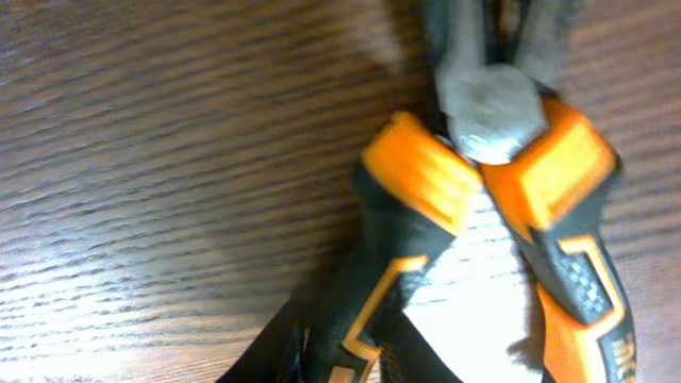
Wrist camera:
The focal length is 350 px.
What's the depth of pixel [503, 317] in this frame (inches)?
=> ~4.0 inches.
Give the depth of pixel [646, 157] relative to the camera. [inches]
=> ~3.1 inches.
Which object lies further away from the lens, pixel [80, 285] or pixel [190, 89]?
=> Pixel [80, 285].
